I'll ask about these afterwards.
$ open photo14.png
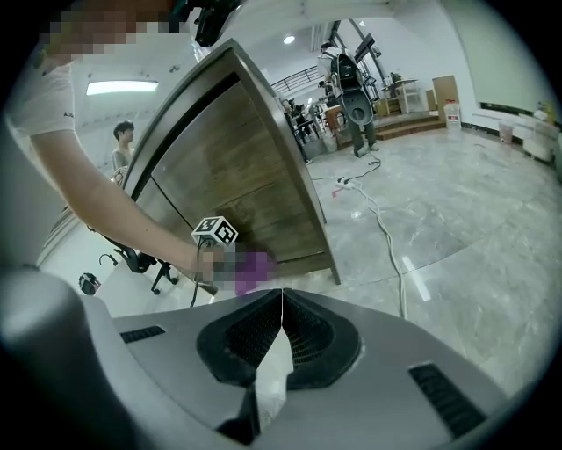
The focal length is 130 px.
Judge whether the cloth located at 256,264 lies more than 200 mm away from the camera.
yes

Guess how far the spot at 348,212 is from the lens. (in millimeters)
787

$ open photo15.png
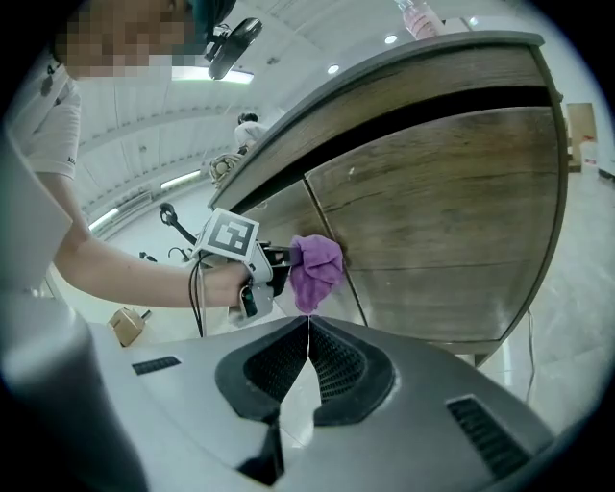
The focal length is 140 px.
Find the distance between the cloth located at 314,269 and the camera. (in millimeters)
270

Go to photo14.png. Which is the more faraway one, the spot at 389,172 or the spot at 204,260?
spot at 389,172

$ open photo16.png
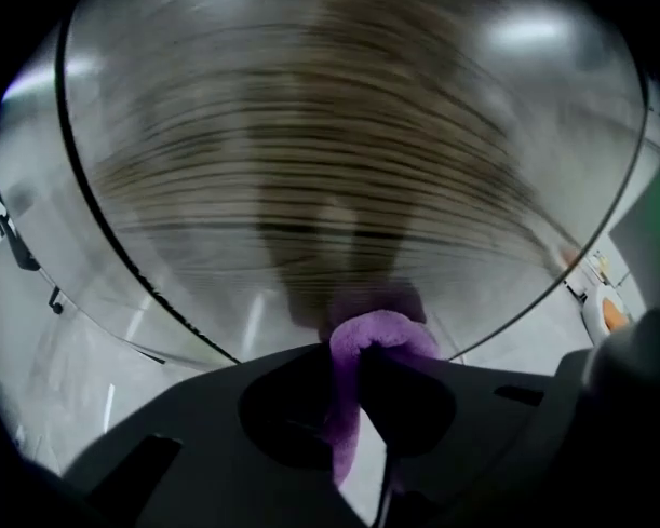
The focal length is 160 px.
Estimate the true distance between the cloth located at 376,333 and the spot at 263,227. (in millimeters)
80

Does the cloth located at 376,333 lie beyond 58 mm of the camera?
yes

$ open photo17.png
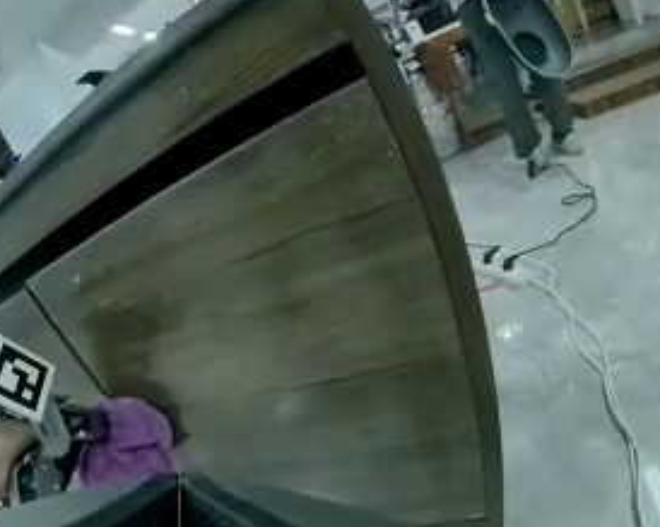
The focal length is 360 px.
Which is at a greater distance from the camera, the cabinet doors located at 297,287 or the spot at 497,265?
spot at 497,265

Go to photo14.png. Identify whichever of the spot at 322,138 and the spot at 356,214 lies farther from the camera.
spot at 322,138

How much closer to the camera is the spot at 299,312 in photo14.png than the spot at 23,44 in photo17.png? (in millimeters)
2250

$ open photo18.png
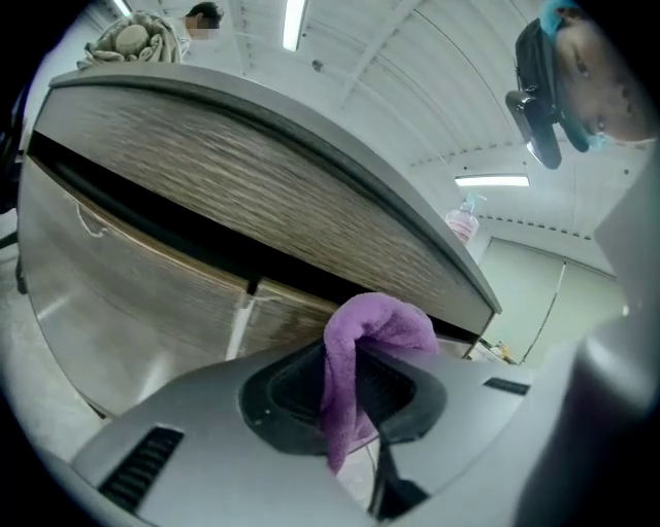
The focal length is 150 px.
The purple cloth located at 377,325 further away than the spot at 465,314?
no

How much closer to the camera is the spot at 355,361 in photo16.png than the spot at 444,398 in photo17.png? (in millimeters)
226

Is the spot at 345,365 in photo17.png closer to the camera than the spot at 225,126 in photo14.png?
no

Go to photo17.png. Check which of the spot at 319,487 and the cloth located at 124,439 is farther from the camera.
spot at 319,487

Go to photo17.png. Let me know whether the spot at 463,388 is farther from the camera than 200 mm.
yes

